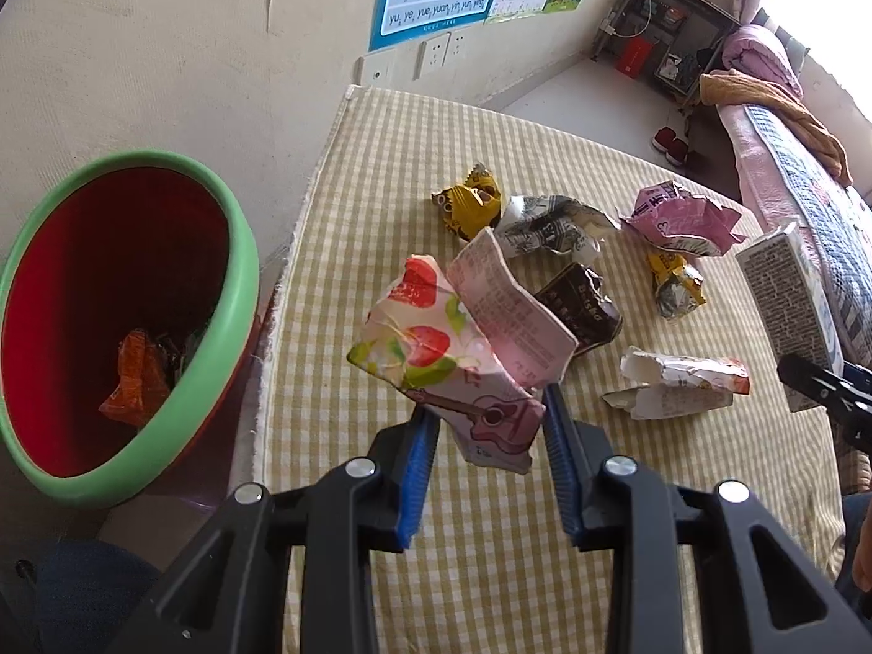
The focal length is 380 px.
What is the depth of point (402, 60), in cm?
58.6
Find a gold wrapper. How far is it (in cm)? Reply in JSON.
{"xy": [675, 283], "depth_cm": 26.1}
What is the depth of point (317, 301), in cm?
20.6
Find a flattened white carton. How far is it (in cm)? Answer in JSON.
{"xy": [675, 391], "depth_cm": 21.3}
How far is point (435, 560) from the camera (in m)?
0.153
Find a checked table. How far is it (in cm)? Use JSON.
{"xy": [495, 562], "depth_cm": 16.1}
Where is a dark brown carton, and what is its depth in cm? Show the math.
Position in the image: (579, 311)
Endpoints: (558, 273), (606, 344)
Span in the image = sqrt((606 - 558)^2 + (344 - 273)^2) = 86 px
Actual span ≈ 5.2 cm
Depth = focal length * actual span / span in the image = 380 * 5.2 / 86 = 23.0 cm
